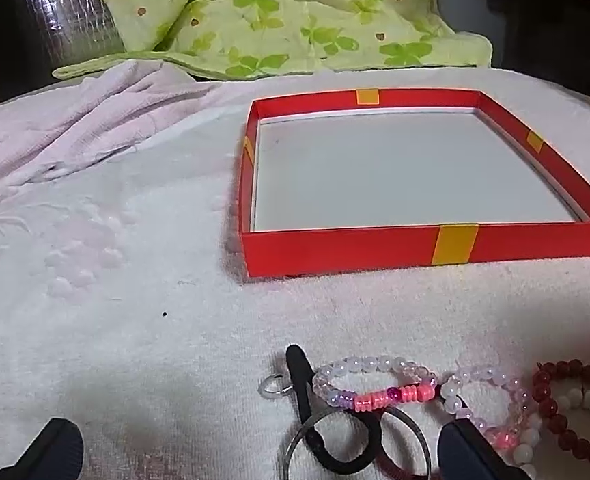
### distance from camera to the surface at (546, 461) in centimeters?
14.6 centimeters.

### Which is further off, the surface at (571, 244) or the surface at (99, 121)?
The surface at (99, 121).

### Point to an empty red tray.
(429, 246)

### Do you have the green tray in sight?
No.

